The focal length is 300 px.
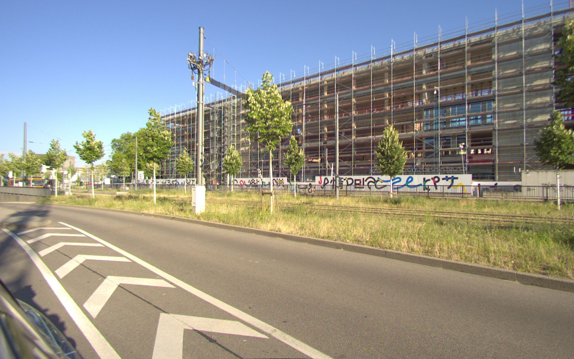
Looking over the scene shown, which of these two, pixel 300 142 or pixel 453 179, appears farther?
pixel 300 142

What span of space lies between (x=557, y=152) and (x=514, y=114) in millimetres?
21906

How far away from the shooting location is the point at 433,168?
4055cm

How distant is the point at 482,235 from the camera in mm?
7643

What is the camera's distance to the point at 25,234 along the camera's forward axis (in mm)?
8957

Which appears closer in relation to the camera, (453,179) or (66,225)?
(66,225)

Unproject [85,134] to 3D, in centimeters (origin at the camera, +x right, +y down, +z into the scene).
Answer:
(-1655, -361, 2508)

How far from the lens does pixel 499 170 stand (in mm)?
36144

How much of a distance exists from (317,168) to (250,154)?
1705cm

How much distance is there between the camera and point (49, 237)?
837 cm

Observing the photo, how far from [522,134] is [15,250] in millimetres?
45101

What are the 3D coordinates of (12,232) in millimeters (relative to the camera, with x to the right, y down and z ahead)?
(-8662, 1686, 9554)

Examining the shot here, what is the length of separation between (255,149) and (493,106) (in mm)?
41000

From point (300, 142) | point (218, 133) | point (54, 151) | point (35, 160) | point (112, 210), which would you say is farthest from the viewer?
point (218, 133)

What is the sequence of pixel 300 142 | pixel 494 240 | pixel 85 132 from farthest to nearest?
pixel 300 142
pixel 85 132
pixel 494 240

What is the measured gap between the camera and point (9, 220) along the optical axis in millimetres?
11980

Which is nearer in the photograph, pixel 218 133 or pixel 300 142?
pixel 300 142

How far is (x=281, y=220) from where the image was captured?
10165 millimetres

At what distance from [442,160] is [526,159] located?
8.70 m

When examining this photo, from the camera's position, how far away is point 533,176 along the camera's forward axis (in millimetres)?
29868

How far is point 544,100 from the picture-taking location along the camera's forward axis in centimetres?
3402

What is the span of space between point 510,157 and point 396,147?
71.9ft

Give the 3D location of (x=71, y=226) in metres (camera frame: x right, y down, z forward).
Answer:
(-7.58, 1.67, 10.69)
